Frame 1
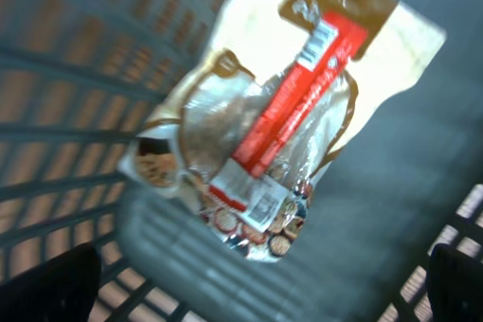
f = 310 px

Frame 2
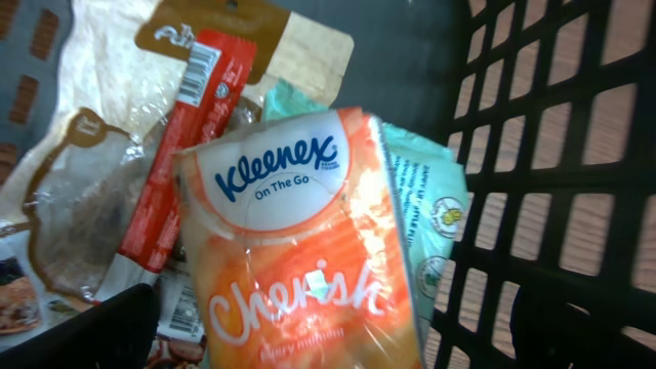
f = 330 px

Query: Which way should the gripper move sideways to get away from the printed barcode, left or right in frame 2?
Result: right
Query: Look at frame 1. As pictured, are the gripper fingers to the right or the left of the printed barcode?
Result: left
